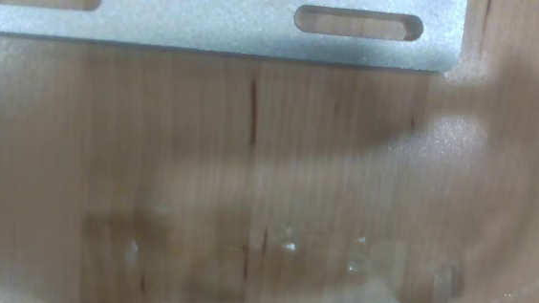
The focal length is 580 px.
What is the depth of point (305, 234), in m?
0.165
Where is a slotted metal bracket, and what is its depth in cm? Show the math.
Position in the image: (237, 33)
Opposite edges: (21, 36), (462, 36)
Apparent span = 462 - 21 = 441 px
Physical span ~ 11.2 cm
Depth = focal length * physical span / apparent span = 580 * 11.2 / 441 = 14.7 cm
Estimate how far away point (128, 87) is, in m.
0.153
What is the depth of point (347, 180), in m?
0.162
